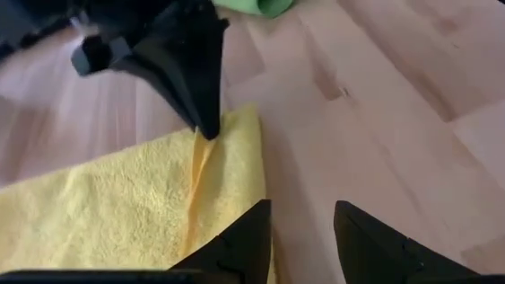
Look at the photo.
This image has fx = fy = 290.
<question>The yellow towel at 125,211 — left of the gripper or not? Answer yes or no.</question>
<answer>yes</answer>
<question>Along the tool's pointing axis, how far past the tip is the yellow towel at 125,211? Use inches. A rough figure will do. Tell me briefly.</question>
<answer>3 inches ahead.</answer>
